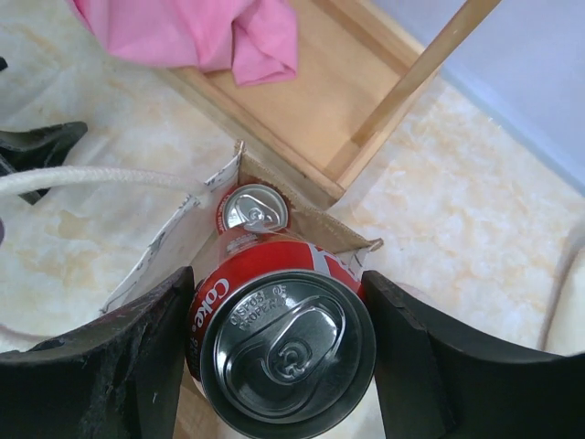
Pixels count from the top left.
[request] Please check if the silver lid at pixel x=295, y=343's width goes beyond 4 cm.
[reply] Yes.
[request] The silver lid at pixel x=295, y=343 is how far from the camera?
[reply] Roughly 4.2 in.
